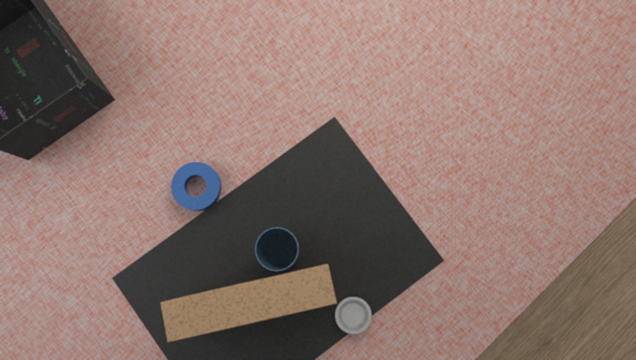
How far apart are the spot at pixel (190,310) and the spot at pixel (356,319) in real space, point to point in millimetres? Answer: 249
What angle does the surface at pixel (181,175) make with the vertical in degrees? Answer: 90
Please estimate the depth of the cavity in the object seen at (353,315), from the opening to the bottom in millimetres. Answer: 8
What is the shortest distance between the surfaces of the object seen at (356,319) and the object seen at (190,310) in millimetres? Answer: 11
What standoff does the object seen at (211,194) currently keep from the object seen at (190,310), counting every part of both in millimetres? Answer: 114
